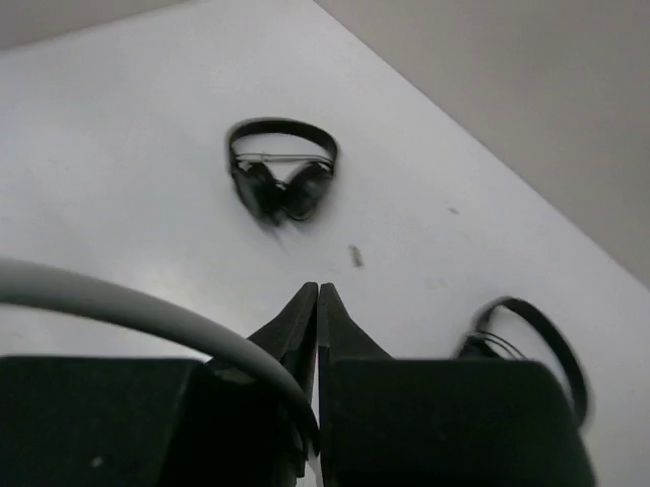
farther from lens, the spot at x=500, y=133 or the spot at x=65, y=208 ... The spot at x=500, y=133
lens-to-spot at x=251, y=305 distance ... 44.6 centimetres
camera distance difference the spot at x=604, y=409 vs the spot at x=438, y=450 ... 43.1 centimetres
distance camera to the spot at x=18, y=157 ... 48.3 centimetres
distance from camera to the spot at x=28, y=468 ... 2.9 centimetres
